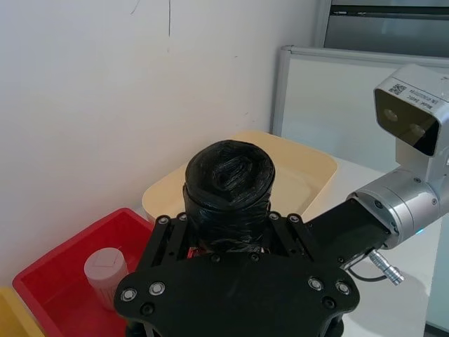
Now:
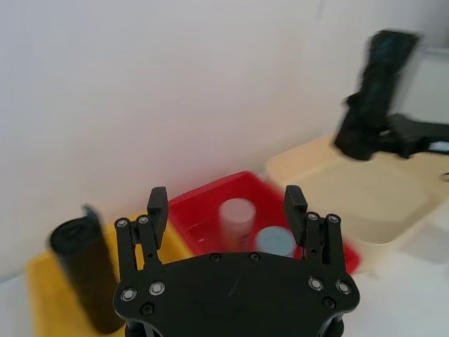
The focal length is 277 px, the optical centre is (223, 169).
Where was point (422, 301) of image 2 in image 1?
hidden
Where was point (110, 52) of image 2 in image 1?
out of view
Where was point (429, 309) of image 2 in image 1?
hidden
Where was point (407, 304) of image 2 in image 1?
hidden
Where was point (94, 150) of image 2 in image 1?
out of view
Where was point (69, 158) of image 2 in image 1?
out of view
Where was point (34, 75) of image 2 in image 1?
out of view
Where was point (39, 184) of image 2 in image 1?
out of view
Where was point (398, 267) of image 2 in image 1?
hidden
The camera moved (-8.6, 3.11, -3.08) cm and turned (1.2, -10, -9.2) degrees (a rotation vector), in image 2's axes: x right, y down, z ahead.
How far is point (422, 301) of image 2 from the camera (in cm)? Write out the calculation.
Same point in image 1: hidden, so can't triangulate
Depth: about 34.1 cm
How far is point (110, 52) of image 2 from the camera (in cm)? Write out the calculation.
Same point in image 1: out of view, so can't triangulate
Depth: about 30.2 cm
